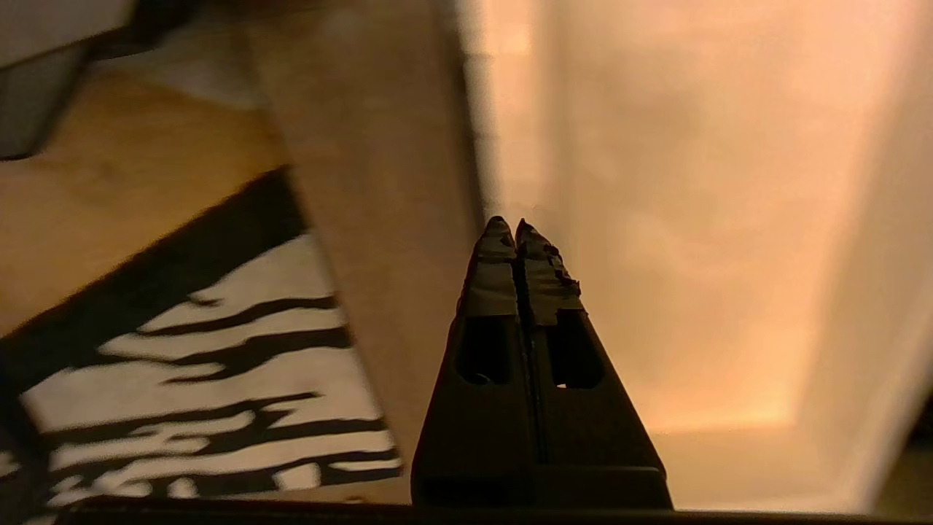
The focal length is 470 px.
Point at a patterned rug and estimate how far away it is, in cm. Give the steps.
Position in the image: (186, 372)
Edge pixels: (43, 435), (346, 319)
Size in pixels = √((346 − 43)² + (435 − 319)²) = 324 px
True size ≈ 47.2 cm
Distance from the camera = focal length × true size ÷ size in pixels = 470 × 47.2 ÷ 324 = 68.5 cm
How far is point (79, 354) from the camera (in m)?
0.632
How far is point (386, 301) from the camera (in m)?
0.645
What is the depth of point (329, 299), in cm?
63.8
